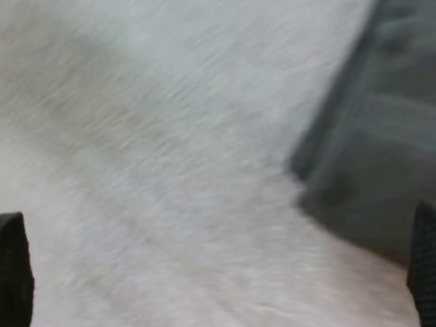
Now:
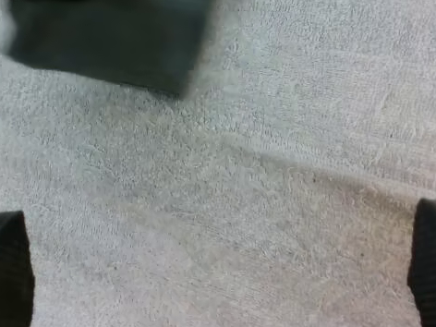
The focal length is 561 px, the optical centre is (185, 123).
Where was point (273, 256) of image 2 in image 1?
out of view
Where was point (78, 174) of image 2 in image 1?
[163, 228]
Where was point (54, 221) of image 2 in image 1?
[131, 275]
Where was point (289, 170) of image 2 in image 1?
hidden
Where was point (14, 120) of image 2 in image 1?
[104, 150]
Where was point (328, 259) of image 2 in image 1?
out of view
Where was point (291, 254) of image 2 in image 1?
out of view
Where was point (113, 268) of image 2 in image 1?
out of view
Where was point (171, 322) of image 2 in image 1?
out of view
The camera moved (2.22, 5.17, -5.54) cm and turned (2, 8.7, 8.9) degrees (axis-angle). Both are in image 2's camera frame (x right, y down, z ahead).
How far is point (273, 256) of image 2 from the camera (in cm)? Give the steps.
Same point in image 1: out of view, so can't triangulate
Depth ≈ 35.9 cm
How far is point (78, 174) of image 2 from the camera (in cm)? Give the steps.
Same point in image 1: (163, 228)
Lens distortion: small
With the camera's turn undone = (163, 228) rotated by (-2, -8.7, -8.9) degrees = (95, 259)
Parallax in y = 259 - 174 = 85 px
Pixels from centre = 259 - 123 = 136 px
Depth = (focal length * move down - pixels from centre * move ahead) / parallax = (561 * 5.17 - 136 * (-5.54)) / 85 = (2900.37 - (-753.44)) / 85 = 3653.81 / 85 = 43.0 cm
